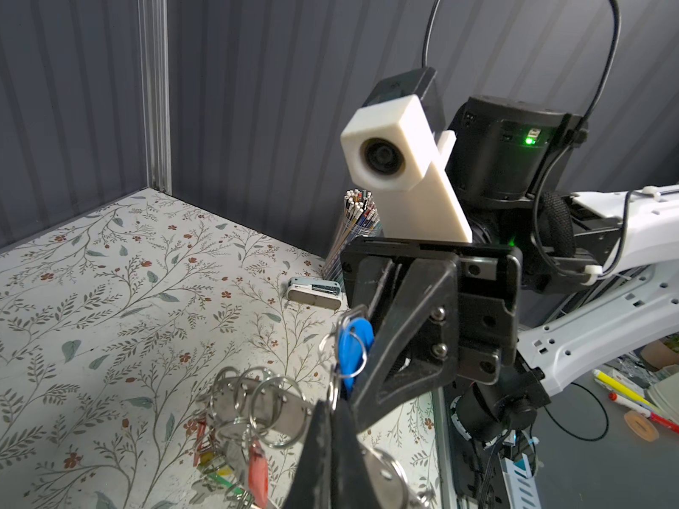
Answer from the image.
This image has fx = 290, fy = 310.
Which is the closer of the two, the spot at pixel (x=138, y=165) or the spot at pixel (x=635, y=112)?
spot at pixel (x=635, y=112)

Which sits in front relative to the camera, the spot at pixel (x=426, y=173) or the spot at pixel (x=255, y=171)?
spot at pixel (x=426, y=173)

Give an estimate of the distance between the spot at pixel (x=507, y=480) and the spot at pixel (x=426, y=173). (in millimetres)
461

